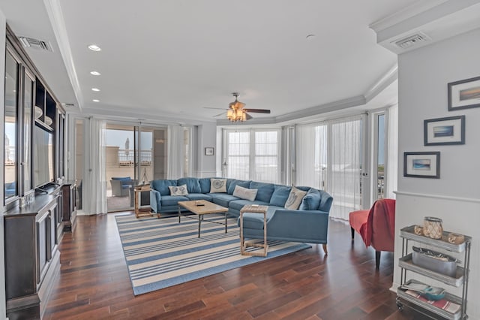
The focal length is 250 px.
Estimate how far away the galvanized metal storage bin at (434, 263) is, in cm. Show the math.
Edge pixels: (411, 253), (457, 268)
Actual size ~ 40.8 cm
Size in pixels = sqrt((457 - 411)**2 + (268 - 253)**2) = 48 px
Distance from the camera = focal length * actual size / size in pixels = 250 * 40.8 / 48 = 212.5 cm
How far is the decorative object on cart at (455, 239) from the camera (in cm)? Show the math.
Edge pixels: (447, 237), (464, 240)
Actual size ~ 14.2 cm
Size in pixels = sqrt((464 - 447)**2 + (240 - 237)**2) = 17 px
Distance from the camera = focal length * actual size / size in pixels = 250 * 14.2 / 17 = 208.8 cm
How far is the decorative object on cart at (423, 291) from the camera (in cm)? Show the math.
Edge pixels: (401, 285), (444, 297)
Actual size ~ 38.6 cm
Size in pixels = sqrt((444 - 401)**2 + (297 - 285)**2) = 45 px
Distance from the camera = focal length * actual size / size in pixels = 250 * 38.6 / 45 = 214.4 cm
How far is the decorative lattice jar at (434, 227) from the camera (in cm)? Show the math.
Edge pixels: (433, 216), (433, 238)
Actual size ~ 18.8 cm
Size in pixels = 238 - 216 = 22 px
Distance from the camera = focal length * actual size / size in pixels = 250 * 18.8 / 22 = 213.6 cm
